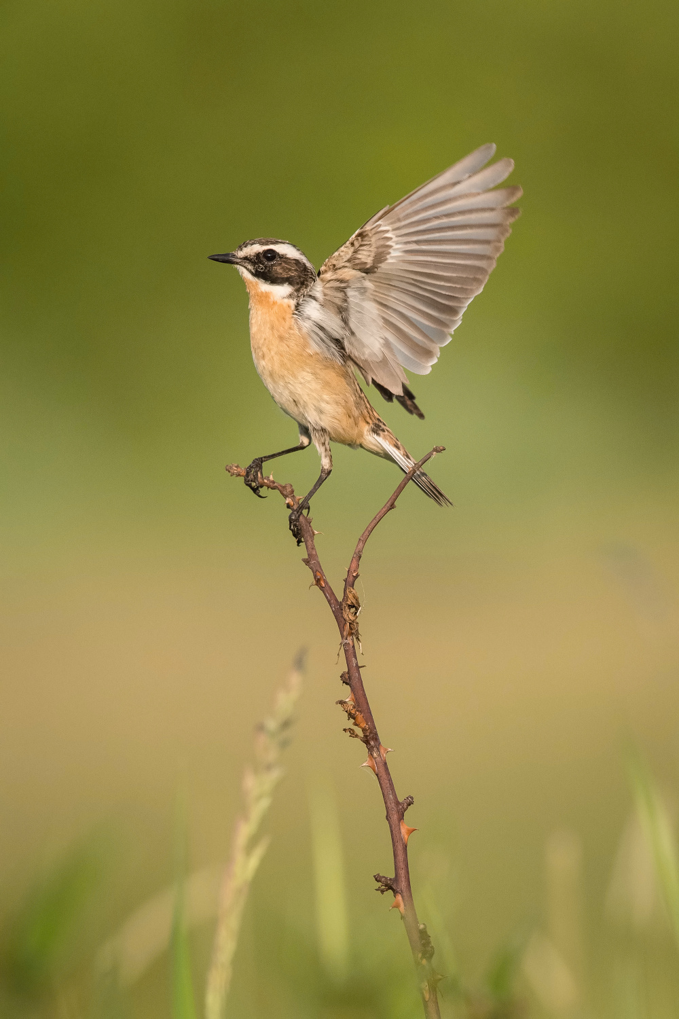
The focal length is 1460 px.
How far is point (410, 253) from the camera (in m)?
0.504
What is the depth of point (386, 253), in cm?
50.7
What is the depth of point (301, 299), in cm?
52.5
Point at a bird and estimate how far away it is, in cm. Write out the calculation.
Location: (371, 312)
Edge pixels: (246, 483), (493, 147)
Apparent size = √((493 - 246)² + (483 - 147)²) = 417 px
Physical size ≈ 14.5 cm
Distance = focal length × physical size / apparent size = 1460 × 14.5 / 417 = 50.8 cm
